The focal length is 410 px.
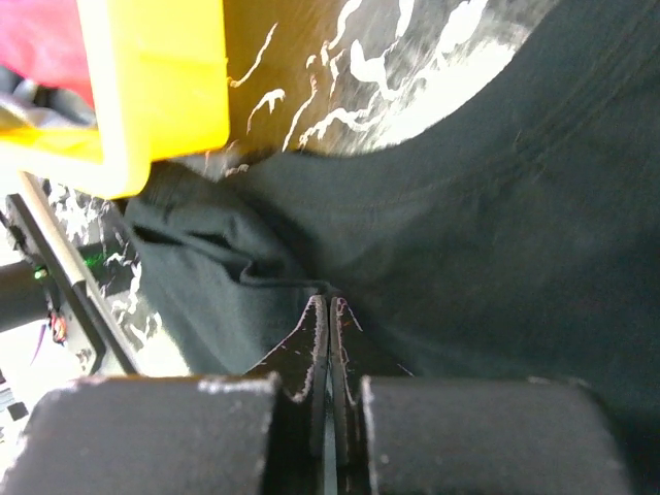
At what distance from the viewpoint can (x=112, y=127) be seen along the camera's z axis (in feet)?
0.445

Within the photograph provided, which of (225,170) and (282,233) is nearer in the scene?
(282,233)

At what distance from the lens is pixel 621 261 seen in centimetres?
10.6

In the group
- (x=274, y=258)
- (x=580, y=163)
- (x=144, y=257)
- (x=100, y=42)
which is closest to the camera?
(x=580, y=163)

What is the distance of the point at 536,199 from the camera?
0.115 m

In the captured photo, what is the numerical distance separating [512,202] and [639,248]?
0.034 metres

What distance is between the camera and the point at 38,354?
1.789 ft

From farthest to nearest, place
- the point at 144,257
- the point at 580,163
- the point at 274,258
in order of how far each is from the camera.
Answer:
the point at 144,257 > the point at 274,258 > the point at 580,163

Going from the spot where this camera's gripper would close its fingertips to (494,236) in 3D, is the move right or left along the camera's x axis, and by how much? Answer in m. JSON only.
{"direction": "right", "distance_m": 0.051}

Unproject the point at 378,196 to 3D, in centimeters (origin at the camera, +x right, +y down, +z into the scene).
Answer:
(1.6, -2.0, 14.5)

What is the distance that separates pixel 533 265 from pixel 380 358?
0.061 meters

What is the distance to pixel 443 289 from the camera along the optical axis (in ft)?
0.454

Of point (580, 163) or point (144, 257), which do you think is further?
point (144, 257)

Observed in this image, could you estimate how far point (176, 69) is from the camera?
152mm

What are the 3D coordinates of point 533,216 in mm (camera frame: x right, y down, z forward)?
(58, -10, 116)

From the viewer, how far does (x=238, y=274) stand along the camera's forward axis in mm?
167

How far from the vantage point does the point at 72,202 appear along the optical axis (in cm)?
33.4

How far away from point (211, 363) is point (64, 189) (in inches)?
9.16

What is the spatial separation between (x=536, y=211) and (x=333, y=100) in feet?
0.270

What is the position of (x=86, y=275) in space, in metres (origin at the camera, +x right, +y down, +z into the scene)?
(-0.226, 0.022, 0.365)

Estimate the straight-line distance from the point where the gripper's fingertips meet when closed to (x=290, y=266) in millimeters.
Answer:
27

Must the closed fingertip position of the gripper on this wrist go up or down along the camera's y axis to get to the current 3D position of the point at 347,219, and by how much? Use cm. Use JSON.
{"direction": "up", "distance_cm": 3.2}

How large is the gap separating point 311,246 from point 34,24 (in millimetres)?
164

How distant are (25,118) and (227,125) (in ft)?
0.451

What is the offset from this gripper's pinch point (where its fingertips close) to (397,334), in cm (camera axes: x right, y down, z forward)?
(2.6, 1.2, 0.4)

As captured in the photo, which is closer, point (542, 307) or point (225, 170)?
point (542, 307)

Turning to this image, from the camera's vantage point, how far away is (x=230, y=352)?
7.21 inches
